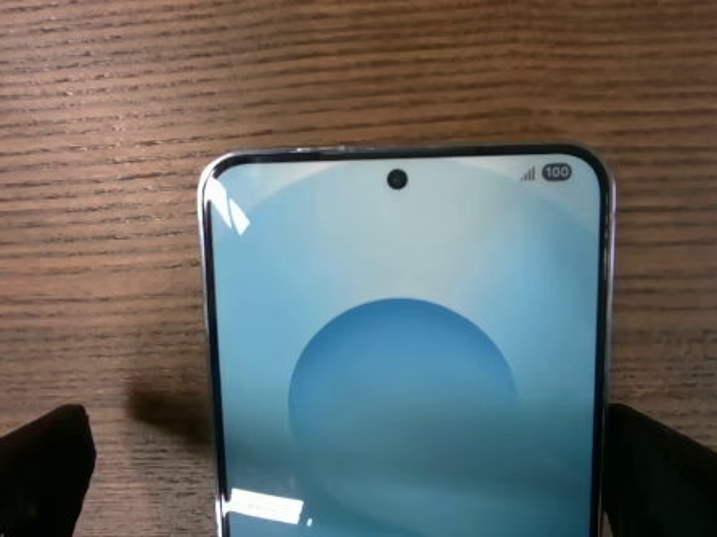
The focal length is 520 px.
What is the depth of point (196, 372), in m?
0.104
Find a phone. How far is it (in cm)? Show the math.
Position in the image: (407, 262)
Edge pixels: (209, 340), (606, 340)
Size in pixels = 606 − 209 = 397 px
True size ≈ 7.3 cm
Distance from the camera = focal length × true size ÷ size in pixels = 520 × 7.3 ÷ 397 = 9.6 cm
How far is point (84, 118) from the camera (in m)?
0.101
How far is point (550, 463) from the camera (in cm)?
9.5
